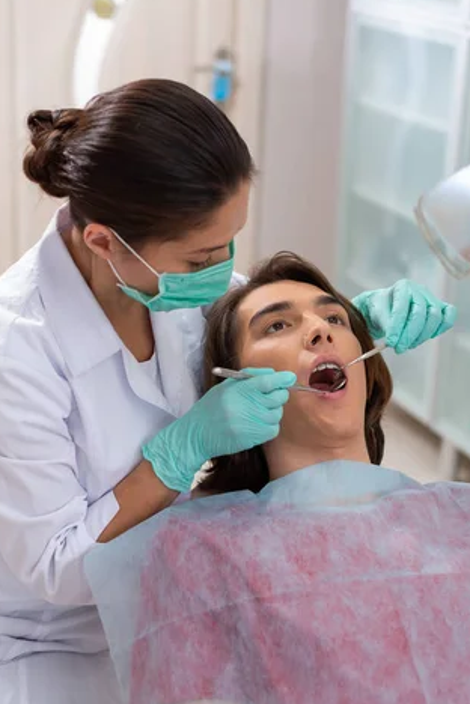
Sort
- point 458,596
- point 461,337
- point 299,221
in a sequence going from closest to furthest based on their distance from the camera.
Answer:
point 458,596 < point 461,337 < point 299,221

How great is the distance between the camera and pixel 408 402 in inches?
132

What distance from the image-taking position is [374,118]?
11.5 ft

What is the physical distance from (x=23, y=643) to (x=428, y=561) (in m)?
0.50

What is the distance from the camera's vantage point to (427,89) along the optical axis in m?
3.23

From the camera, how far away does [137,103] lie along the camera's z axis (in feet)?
4.26

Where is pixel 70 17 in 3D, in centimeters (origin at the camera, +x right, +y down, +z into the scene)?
(-47, -96, 341)

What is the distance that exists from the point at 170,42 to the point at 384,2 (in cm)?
64

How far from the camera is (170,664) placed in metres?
1.27

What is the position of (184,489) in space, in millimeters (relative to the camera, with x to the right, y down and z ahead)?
(-60, 163, 1410)

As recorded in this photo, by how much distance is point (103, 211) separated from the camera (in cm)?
133

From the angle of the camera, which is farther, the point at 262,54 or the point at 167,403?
the point at 262,54

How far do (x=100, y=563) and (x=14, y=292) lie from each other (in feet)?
1.08

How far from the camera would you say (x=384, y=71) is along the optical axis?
11.3 ft

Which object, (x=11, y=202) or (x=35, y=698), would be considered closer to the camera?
(x=35, y=698)

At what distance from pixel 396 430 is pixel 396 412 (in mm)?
122

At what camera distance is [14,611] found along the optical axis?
1447 millimetres

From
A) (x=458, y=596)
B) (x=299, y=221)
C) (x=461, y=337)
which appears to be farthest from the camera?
(x=299, y=221)

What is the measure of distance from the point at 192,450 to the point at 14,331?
24cm

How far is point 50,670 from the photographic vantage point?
142cm

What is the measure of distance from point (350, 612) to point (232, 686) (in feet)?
0.49

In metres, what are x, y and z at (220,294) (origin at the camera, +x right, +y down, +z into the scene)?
(-0.02, -0.07, 1.44)
